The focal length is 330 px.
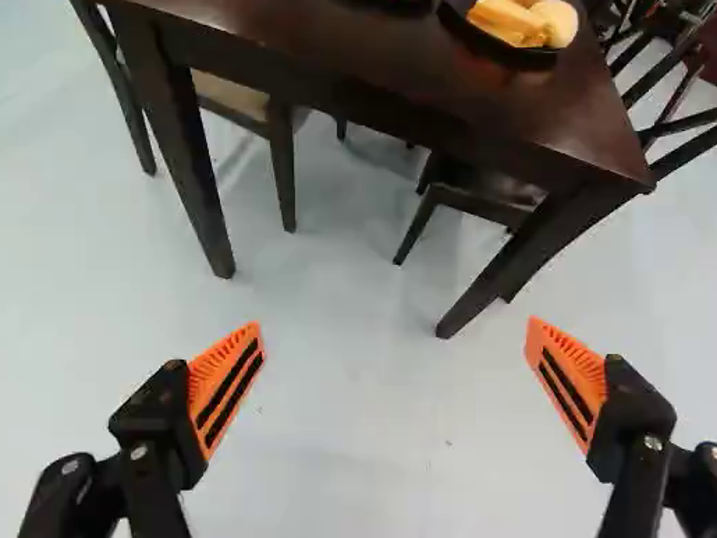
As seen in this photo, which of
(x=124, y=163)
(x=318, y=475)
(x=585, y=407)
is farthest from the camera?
(x=124, y=163)

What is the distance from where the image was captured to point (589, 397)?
0.12 m

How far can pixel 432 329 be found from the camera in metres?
1.03

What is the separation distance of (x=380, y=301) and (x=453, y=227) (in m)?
0.43

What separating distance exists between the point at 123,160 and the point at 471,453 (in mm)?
1387

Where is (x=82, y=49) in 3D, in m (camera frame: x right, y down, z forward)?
(-1.090, -0.873, 1.407)

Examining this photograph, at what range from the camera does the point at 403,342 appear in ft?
3.27

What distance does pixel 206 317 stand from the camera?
956 millimetres

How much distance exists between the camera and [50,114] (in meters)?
1.22

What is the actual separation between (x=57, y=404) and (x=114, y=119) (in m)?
0.94

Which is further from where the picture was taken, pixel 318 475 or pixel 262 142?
pixel 262 142

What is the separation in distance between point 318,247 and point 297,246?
0.07m

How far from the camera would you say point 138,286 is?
3.181ft

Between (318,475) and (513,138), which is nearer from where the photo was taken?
(513,138)

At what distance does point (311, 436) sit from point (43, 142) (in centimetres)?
124.1

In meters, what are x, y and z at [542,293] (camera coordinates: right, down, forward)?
(0.679, 0.090, 1.161)

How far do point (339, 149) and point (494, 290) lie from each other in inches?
35.29

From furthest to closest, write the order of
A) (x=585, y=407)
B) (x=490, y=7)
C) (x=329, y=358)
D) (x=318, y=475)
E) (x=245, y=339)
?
(x=329, y=358)
(x=318, y=475)
(x=490, y=7)
(x=245, y=339)
(x=585, y=407)

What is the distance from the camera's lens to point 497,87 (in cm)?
46.2

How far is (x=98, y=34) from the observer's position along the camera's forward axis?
819 millimetres

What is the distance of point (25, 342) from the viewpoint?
871 millimetres

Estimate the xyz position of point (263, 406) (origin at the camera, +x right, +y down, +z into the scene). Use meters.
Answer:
(-0.233, 0.342, 0.874)

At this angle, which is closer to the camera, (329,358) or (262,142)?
(329,358)
